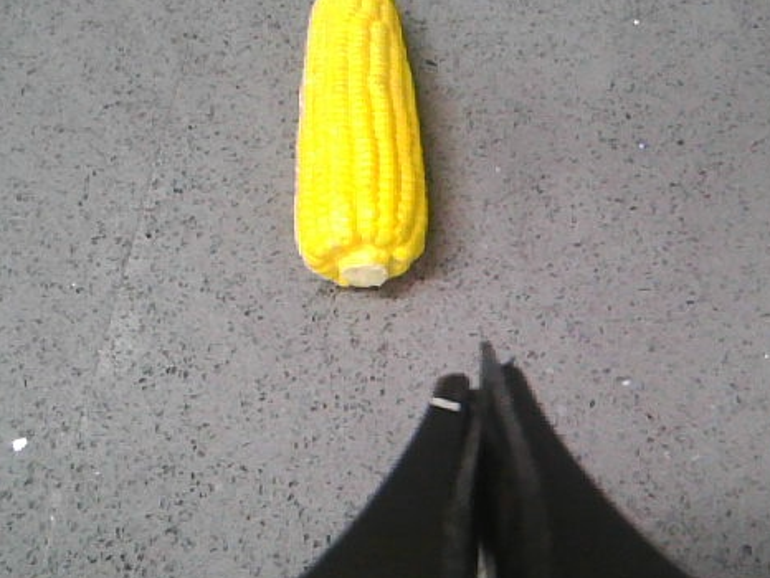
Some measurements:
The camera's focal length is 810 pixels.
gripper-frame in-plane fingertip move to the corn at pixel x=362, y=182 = 44 millimetres left / 26 millimetres down
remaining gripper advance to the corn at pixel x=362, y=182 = 191 millimetres
